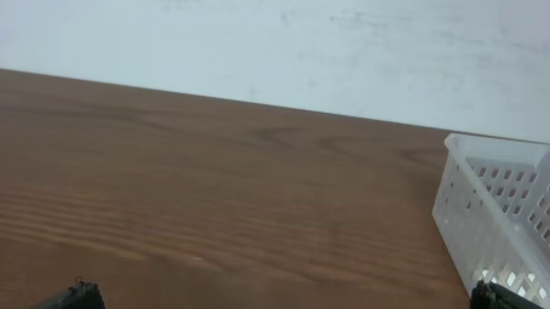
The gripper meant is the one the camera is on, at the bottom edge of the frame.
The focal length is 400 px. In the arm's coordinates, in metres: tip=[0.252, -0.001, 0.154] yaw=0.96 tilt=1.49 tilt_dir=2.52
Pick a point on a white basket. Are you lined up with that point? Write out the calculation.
White basket: at (548, 233)
Where the gripper would land, going straight down: below the picture
Offset right in the picture ≈ 0.285 m
Offset up in the picture ≈ 0.237 m
Picture right, in the arm's axes = (cos(yaw), sin(yaw)) = (cos(0.96), sin(0.96)) = (0.574, 0.819)
Picture up, in the arm's axes = (-sin(yaw), cos(yaw)) = (-0.819, 0.574)
Move = offset right * picture right + offset up * picture up = 0.285 * (0.574, 0.819) + 0.237 * (-0.819, 0.574) = (-0.031, 0.369) m
Target = tip + move = (0.252, -0.001) + (-0.031, 0.369) = (0.221, 0.368) m
Distance to move = sqrt((-0.031)^2 + 0.369^2) = 0.370 m
Lined up (within 0.02 m)? 0.370 >= 0.02, so no
